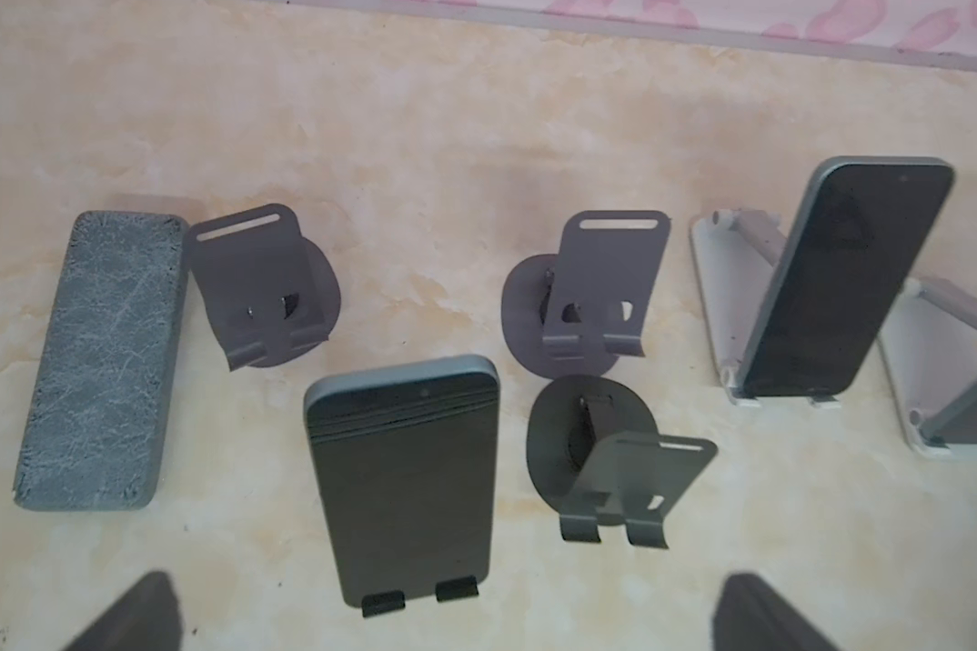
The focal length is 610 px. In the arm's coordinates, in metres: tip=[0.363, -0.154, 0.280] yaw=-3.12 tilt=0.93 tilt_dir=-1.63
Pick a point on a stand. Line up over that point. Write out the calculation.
Stand: at (609, 475)
Where the gripper would land: (400, 588)
Error right in the picture ~ 0.101 m
Error up in the picture ~ 0.046 m
Picture right, in the arm's axes = (cos(yaw), sin(yaw)) = (cos(-3.12), sin(-3.12)) = (-1.000, -0.022)
Picture up, in the arm's axes = (-sin(yaw), cos(yaw)) = (0.022, -1.000)
Move = error right * picture right + error up * picture up = 0.101 * (-1.000, -0.022) + 0.046 * (0.022, -1.000) = (-0.100, -0.048) m
Target = tip + move = (0.363, -0.154) + (-0.100, -0.048) = (0.263, -0.202) m
Length of the move = sqrt((-0.100)**2 + (-0.048)**2) = 0.111 m
Lined up already (within 0.02 m)? 0.111 >= 0.02, so no
